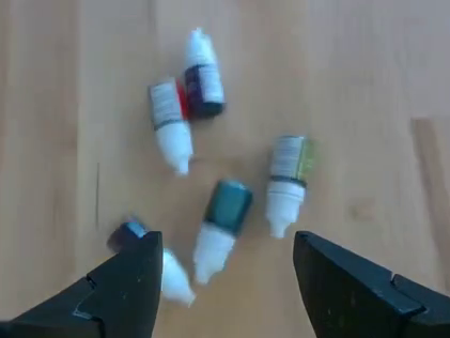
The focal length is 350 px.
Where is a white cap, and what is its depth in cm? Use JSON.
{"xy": [216, 241], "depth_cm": 15.7}
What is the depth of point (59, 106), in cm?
19.5
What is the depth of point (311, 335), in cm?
16.2
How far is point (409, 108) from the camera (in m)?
0.18
